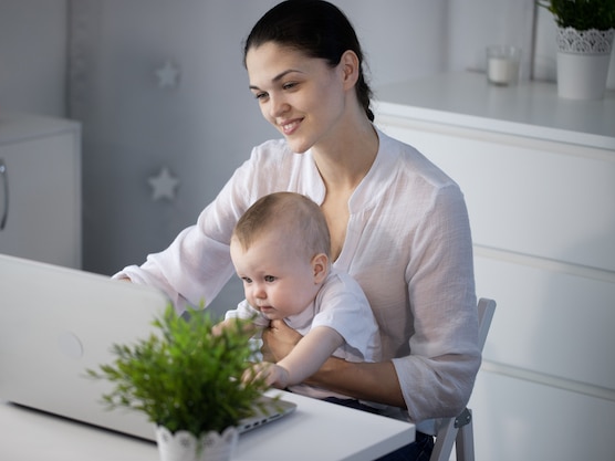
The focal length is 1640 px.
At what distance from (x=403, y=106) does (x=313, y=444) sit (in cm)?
200

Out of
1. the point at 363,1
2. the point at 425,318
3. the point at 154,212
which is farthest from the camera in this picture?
the point at 154,212

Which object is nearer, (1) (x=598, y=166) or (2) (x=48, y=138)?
(1) (x=598, y=166)

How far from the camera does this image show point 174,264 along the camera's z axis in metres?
3.22

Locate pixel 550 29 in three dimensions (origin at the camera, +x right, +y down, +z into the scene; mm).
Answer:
(679, -563, 4595)

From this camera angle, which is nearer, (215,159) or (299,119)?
(299,119)

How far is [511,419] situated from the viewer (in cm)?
410

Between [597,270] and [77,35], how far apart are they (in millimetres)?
2663

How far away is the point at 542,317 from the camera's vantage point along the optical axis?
396cm

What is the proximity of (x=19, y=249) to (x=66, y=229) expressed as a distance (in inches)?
11.5

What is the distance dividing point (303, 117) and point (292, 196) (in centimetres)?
21

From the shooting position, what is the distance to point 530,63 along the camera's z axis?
4.66 m

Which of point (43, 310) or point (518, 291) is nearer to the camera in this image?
point (43, 310)

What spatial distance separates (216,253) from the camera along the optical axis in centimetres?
325

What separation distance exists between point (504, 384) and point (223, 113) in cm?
181

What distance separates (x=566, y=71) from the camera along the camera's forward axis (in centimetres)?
424

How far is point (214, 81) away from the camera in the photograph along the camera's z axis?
217 inches

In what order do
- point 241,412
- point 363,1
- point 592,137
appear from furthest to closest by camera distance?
point 363,1 → point 592,137 → point 241,412

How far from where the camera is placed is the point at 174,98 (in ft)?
18.6

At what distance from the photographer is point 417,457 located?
290cm

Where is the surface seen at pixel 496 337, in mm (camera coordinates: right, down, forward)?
(465, 264, 4048)

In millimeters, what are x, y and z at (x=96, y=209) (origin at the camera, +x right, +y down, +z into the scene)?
(-782, -78, 6088)

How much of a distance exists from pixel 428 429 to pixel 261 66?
0.72 meters
